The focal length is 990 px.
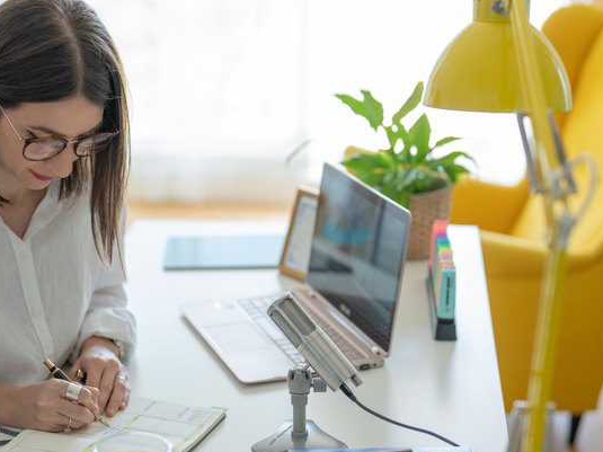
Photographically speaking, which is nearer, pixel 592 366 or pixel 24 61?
pixel 24 61

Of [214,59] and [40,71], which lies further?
[214,59]

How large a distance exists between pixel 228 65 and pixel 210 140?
34cm

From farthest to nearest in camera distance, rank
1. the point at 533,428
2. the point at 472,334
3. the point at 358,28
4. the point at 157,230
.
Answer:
the point at 358,28, the point at 157,230, the point at 472,334, the point at 533,428

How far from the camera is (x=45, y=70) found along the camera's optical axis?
1302 mm

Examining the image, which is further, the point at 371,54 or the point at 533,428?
the point at 371,54

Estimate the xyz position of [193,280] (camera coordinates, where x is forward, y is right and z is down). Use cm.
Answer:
(189, -21, 10)

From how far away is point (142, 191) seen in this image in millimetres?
4287

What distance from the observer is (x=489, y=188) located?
290 centimetres

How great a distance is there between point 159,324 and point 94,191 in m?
0.27

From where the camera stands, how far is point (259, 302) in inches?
69.4

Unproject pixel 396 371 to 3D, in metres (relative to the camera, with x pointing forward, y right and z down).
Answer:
(1.51, 0.14, 0.22)

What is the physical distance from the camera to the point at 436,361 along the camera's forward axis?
5.06 feet

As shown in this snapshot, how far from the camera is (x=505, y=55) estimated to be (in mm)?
1332

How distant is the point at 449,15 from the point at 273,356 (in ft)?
8.80

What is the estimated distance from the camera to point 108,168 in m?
1.53

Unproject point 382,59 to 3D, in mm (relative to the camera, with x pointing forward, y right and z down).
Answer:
(4023, 326, -674)

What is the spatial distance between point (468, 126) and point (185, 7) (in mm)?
1266

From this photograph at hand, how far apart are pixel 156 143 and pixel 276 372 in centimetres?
290

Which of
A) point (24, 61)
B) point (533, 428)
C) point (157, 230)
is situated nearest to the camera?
point (533, 428)

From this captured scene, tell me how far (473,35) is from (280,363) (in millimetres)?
563

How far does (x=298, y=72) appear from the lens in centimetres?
414

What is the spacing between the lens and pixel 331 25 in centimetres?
403
